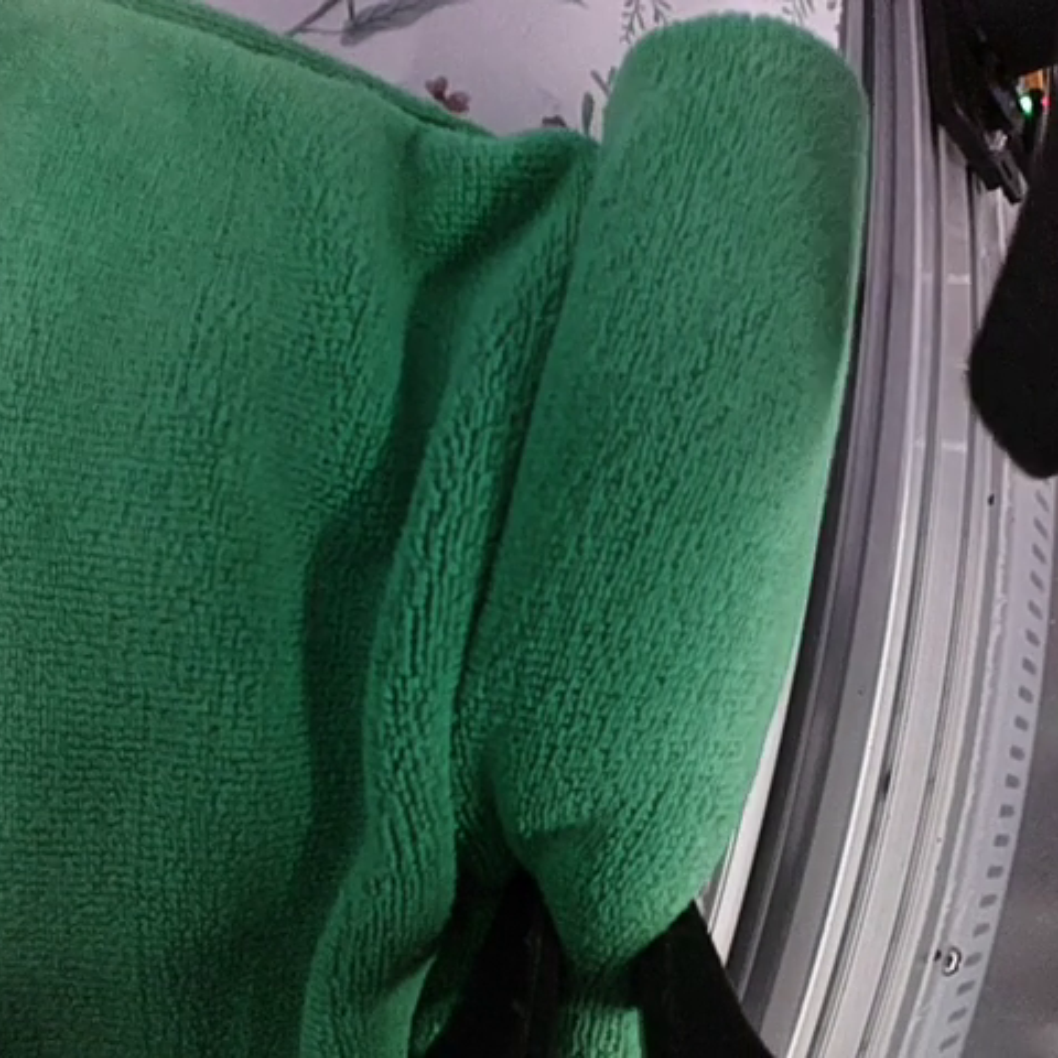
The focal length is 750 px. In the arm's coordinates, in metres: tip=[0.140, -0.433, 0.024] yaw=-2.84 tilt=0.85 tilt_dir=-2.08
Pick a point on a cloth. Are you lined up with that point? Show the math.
Cloth: pixel (364, 450)
Where the gripper would land if lowered straight down: (566, 884)
Offset right in the image ≈ -0.030 m
Offset up in the image ≈ 0.059 m
Image right, in the arm's axes = (cos(yaw), sin(yaw)) = (cos(-2.84), sin(-2.84)) = (-0.955, -0.297)
Image up, in the arm's axes = (-sin(yaw), cos(yaw)) = (0.297, -0.955)
Move = offset right × image right + offset up × image up = -0.030 × (-0.955, -0.297) + 0.059 × (0.297, -0.955) = (0.046, -0.047) m
New position = tip + move = (0.140, -0.433) + (0.046, -0.047) = (0.186, -0.480) m
Length of the move = √(0.046² + (-0.047)²) = 0.066 m
Lined up (within 0.02 m)? 0.066 ≥ 0.02, so no
